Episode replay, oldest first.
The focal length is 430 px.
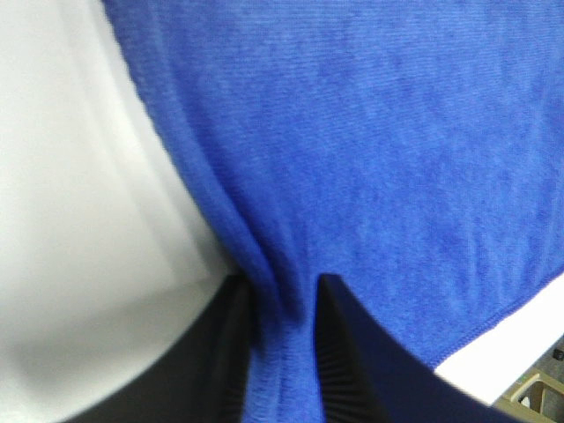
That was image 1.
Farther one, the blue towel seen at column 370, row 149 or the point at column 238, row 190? blue towel seen at column 370, row 149
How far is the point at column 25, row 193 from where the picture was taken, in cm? 8.7
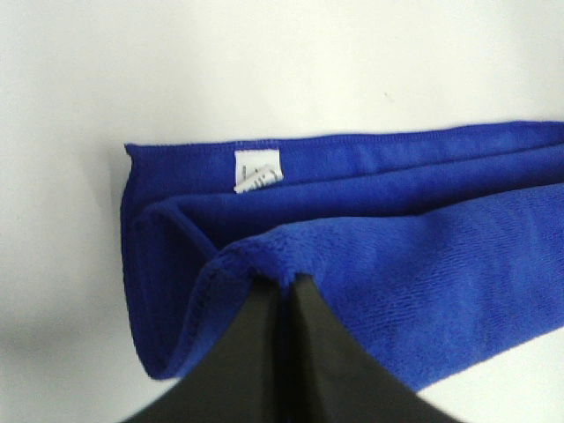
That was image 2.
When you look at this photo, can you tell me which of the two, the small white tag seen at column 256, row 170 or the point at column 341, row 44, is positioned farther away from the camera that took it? point at column 341, row 44
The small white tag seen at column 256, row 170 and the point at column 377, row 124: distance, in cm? 8.7
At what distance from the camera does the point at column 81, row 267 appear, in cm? 19.1
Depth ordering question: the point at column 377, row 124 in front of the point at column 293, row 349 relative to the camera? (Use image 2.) no
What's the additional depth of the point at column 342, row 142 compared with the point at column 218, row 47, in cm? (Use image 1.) 3.0
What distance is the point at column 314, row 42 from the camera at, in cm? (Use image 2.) 25.7
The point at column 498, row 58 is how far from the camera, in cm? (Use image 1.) 18.0
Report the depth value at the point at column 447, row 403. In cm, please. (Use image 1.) 6.4
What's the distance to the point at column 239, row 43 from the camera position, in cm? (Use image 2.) 23.8
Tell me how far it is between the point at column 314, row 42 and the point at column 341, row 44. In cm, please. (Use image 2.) 1.9
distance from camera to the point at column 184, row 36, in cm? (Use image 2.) 22.6
